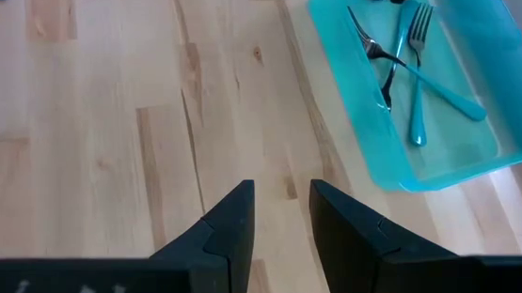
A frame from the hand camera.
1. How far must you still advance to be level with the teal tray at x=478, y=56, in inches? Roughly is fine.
I'd say 11 inches.
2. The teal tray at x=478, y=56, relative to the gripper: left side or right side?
Right for the teal tray at x=478, y=56.
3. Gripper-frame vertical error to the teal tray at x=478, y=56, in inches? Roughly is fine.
It's 1 inch up in the gripper's frame.
